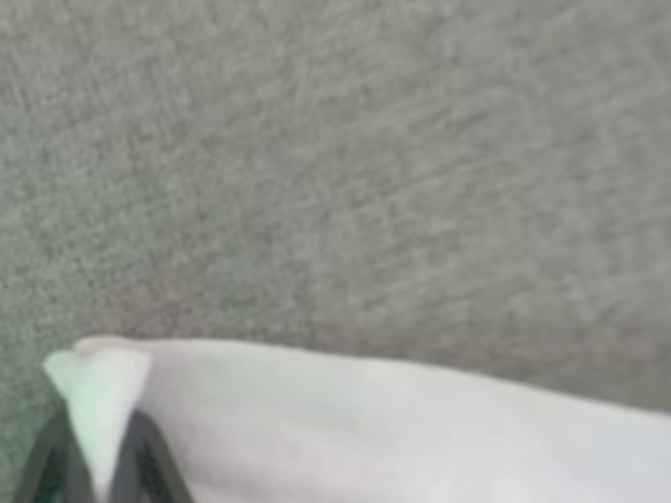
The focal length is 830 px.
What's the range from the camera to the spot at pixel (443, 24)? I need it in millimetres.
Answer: 116 millimetres.
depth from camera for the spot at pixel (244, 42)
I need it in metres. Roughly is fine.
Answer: 0.11 metres.
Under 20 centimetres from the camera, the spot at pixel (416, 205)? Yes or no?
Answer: Yes.
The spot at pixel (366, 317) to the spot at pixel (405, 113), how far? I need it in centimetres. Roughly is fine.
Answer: 3 centimetres.
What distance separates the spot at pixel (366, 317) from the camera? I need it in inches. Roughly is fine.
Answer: 4 inches.
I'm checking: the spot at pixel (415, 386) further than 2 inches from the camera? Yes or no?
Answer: Yes.
